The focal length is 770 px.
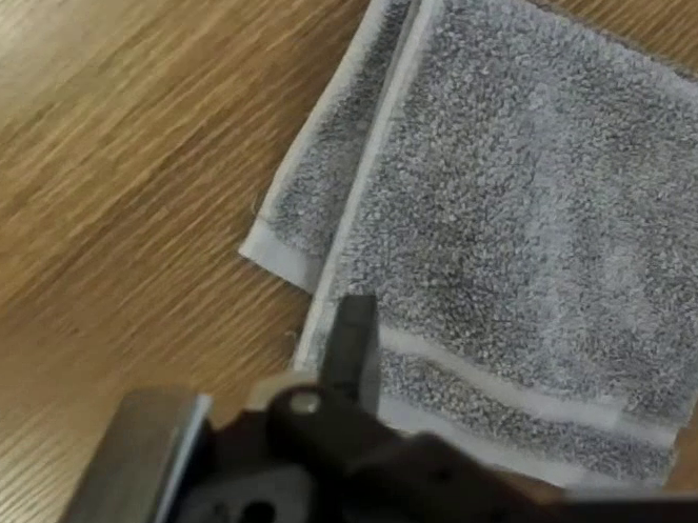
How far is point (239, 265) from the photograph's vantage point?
0.305m

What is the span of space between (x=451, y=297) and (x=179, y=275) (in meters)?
0.104

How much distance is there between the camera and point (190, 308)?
0.310 metres

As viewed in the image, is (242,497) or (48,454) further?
(48,454)

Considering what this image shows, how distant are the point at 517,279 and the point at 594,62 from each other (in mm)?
88

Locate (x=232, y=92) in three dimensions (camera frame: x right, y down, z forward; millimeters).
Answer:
(-41, -61, 283)

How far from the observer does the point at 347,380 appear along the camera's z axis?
125 mm

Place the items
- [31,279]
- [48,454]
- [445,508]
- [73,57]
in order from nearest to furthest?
[445,508], [73,57], [31,279], [48,454]

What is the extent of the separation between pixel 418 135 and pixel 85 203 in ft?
0.401

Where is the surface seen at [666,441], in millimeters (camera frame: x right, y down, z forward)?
(138, 79, 324)

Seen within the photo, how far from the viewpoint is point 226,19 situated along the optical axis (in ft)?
0.901

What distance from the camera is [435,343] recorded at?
0.309 metres

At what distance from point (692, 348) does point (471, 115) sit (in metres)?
0.139

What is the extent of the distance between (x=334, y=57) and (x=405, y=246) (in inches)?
2.95

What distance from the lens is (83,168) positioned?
11.43 inches

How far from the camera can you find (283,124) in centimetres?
28.7

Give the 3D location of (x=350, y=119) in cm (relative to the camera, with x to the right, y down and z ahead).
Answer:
(0.1, -5.2, 28.3)

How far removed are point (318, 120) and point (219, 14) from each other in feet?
0.160

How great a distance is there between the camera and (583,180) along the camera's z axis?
284 millimetres

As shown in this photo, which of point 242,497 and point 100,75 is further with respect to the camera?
point 100,75

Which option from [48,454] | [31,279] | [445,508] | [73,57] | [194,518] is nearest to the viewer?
[445,508]

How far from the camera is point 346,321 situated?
14.2 cm

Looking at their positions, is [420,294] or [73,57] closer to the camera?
[73,57]
